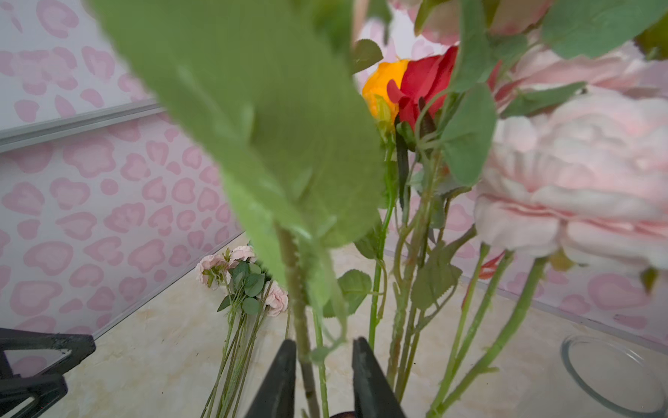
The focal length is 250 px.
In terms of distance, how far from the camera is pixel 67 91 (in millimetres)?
474

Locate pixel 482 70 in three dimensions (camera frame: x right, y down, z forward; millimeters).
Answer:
(52, -45, 91)

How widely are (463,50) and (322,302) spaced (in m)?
0.096

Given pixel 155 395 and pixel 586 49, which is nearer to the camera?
pixel 586 49

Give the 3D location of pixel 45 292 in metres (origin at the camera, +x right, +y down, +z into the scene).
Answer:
(-0.614, 0.165, 0.507)

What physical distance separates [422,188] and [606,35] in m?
0.091

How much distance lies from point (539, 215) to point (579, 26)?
86mm

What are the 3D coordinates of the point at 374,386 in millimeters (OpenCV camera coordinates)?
(11, 45, 70)

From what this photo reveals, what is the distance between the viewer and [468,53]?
9.1cm

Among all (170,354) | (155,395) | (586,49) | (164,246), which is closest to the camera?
(586,49)

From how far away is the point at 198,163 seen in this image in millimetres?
720

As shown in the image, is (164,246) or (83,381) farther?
(164,246)

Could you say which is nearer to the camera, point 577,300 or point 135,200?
point 577,300

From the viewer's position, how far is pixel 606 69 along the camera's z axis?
108mm

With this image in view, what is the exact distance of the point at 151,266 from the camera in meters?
0.673

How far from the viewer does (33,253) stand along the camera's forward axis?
1.580 feet

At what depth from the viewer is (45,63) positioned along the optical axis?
443 millimetres

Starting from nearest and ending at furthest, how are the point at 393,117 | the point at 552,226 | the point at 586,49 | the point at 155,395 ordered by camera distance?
the point at 552,226, the point at 586,49, the point at 393,117, the point at 155,395

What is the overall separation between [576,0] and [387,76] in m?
0.103

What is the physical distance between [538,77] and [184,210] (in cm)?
80.2

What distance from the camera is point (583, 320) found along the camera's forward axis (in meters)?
0.488

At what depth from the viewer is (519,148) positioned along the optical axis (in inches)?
3.52

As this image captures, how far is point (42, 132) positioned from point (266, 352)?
22.05 inches
